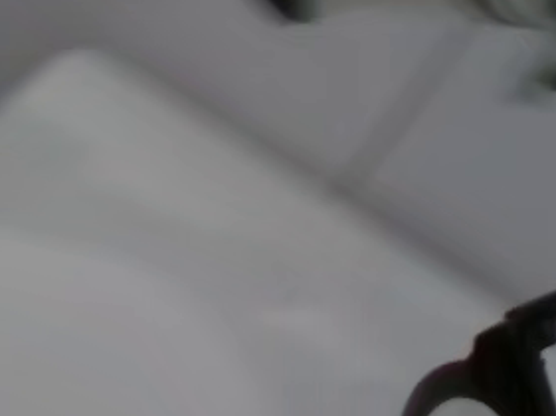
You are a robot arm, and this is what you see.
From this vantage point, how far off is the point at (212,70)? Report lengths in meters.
around 0.761 m
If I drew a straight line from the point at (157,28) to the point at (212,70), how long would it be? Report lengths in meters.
around 0.044 m
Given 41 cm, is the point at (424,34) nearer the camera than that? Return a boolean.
false
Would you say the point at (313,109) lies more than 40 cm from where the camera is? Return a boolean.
true
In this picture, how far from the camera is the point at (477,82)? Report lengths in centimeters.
around 74.7 cm
